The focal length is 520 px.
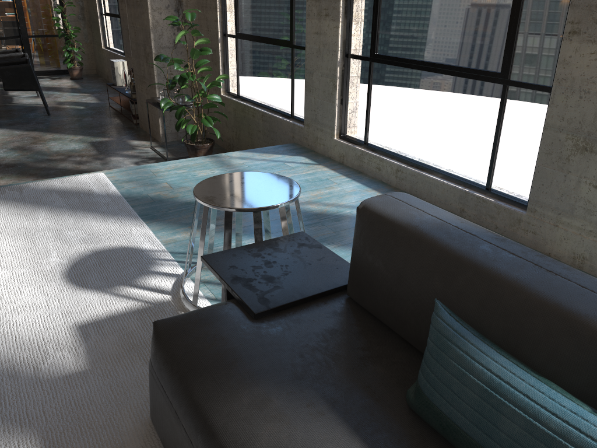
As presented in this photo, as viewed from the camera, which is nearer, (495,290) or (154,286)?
(495,290)

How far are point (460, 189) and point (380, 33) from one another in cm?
125

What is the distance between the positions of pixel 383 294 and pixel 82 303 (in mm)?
1420

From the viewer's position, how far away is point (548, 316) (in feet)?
3.33

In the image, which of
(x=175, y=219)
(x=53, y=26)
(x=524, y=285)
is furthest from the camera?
(x=53, y=26)

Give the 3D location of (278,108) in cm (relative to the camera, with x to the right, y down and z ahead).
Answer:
(-19, -111, 496)

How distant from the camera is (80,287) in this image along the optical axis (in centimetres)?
233

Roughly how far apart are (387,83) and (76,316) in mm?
2517

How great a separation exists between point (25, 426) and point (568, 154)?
2.51 meters

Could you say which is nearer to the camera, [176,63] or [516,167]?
[516,167]

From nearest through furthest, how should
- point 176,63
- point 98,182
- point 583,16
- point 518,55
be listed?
point 583,16, point 518,55, point 98,182, point 176,63

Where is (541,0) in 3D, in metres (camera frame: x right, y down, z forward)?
(1.19, -1.09, 2.53)

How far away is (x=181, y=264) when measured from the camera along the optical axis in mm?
2550

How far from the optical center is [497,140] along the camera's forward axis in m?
2.90

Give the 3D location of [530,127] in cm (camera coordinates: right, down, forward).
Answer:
(122, -51, 272)

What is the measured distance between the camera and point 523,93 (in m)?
2.71

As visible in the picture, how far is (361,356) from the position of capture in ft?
4.36

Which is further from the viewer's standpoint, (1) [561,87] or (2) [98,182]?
(2) [98,182]

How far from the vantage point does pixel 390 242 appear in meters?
1.37

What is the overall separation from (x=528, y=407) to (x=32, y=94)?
32.7 ft

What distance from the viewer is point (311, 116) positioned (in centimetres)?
437

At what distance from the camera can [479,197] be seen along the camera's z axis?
3010 mm

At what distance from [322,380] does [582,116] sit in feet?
6.32
